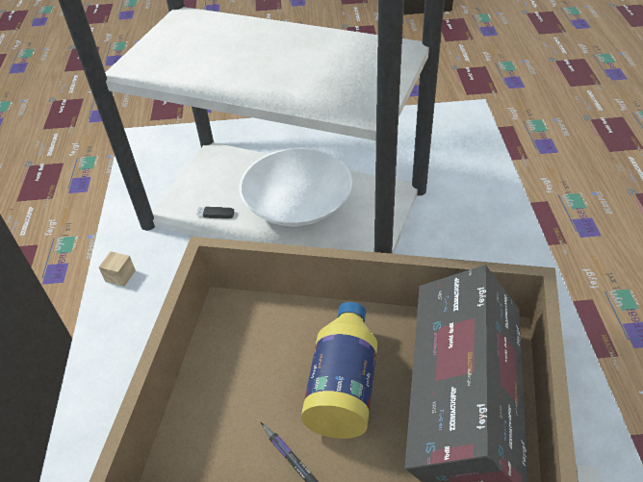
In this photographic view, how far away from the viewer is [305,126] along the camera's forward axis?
63.9 centimetres

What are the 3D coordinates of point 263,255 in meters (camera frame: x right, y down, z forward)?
(-0.065, 0.016, 0.714)

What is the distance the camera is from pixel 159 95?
68.1 centimetres

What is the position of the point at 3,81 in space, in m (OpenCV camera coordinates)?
(-1.216, -0.610, 2.489)

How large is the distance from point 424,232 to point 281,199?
19.2cm

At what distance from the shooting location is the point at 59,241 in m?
1.87

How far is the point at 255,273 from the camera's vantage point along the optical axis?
0.74m

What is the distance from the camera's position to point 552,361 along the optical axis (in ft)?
1.95

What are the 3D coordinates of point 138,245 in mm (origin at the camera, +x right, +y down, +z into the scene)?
(-236, 6, 830)

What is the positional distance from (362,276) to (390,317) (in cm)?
6.0

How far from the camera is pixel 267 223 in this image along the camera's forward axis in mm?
830

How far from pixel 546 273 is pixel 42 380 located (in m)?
0.99

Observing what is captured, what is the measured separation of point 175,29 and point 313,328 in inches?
15.24

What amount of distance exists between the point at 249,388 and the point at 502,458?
0.27 meters

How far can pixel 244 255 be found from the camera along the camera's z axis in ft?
2.36

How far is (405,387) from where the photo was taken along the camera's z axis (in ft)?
2.17

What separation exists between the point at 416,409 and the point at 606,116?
6.220ft

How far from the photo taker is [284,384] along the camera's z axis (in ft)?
2.21
